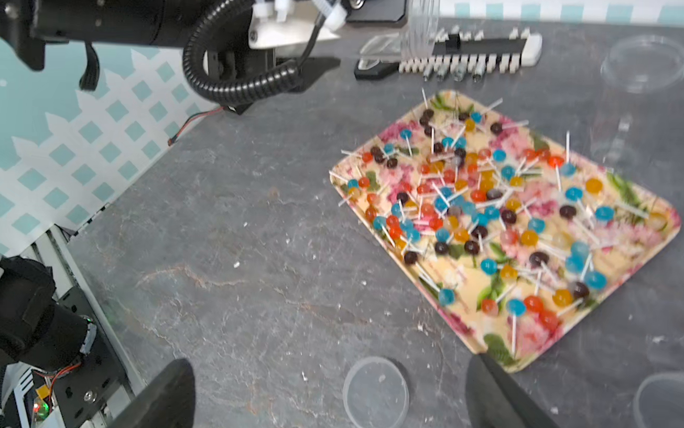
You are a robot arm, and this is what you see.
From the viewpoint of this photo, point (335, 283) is 15.6 in away.
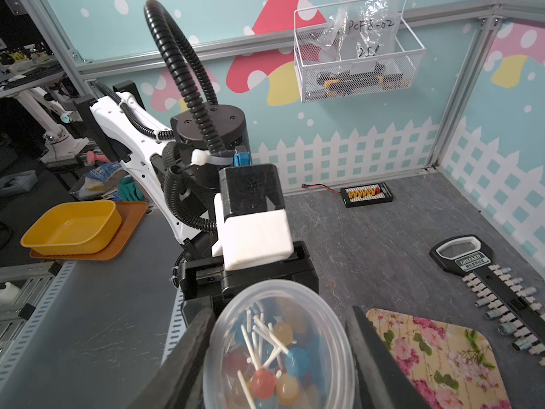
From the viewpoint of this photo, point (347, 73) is 18.3 in away.
